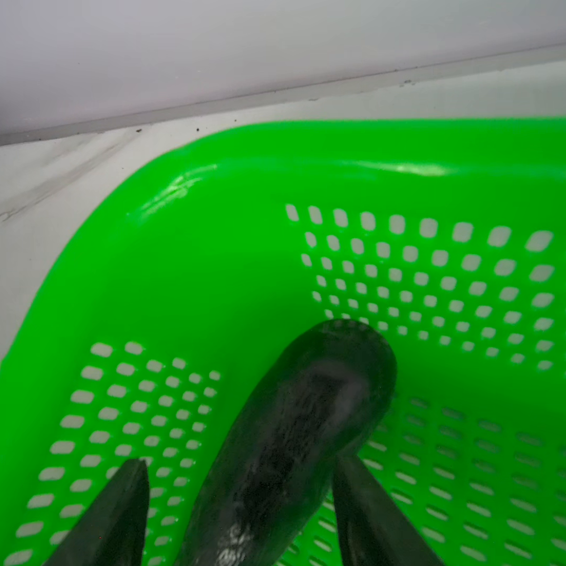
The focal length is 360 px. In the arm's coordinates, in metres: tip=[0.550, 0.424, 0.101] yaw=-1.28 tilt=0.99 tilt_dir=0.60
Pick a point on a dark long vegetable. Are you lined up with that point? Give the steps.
Dark long vegetable: pixel (288, 446)
Where the gripper would land if lowered vertically: (275, 469)
Offset right in the picture ~ 0.005 m
Offset up in the picture ~ 0.007 m
Picture right, in the arm's axes = (cos(yaw), sin(yaw)) = (cos(-1.28), sin(-1.28)) = (0.287, -0.958)
Picture up, in the arm's axes = (-sin(yaw), cos(yaw)) = (0.958, 0.287)
Move = offset right * picture right + offset up * picture up = 0.005 * (0.287, -0.958) + 0.007 * (0.958, 0.287) = (0.008, -0.003) m
Target = tip + move = (0.550, 0.424) + (0.008, -0.003) = (0.558, 0.421) m
Length of the move = sqrt(0.008**2 + (-0.003)**2) = 0.009 m
Lined up (within 0.02 m)? 0.009 < 0.02, so yes
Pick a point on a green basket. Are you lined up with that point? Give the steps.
Green basket: pixel (338, 156)
Where the gripper would land if lowered vertically: (275, 469)
Offset right in the picture ~ 0.041 m
Offset up in the picture ~ 0.068 m
Picture right, in the arm's axes = (cos(yaw), sin(yaw)) = (cos(-1.28), sin(-1.28)) = (0.287, -0.958)
Picture up, in the arm's axes = (-sin(yaw), cos(yaw)) = (0.958, 0.287)
Move = offset right * picture right + offset up * picture up = 0.041 * (0.287, -0.958) + 0.068 * (0.958, 0.287) = (0.077, -0.020) m
Target = tip + move = (0.550, 0.424) + (0.077, -0.020) = (0.627, 0.404) m
Length of the move = sqrt(0.077**2 + (-0.020)**2) = 0.080 m
Lined up (within 0.02 m)? 0.080 >= 0.02, so no
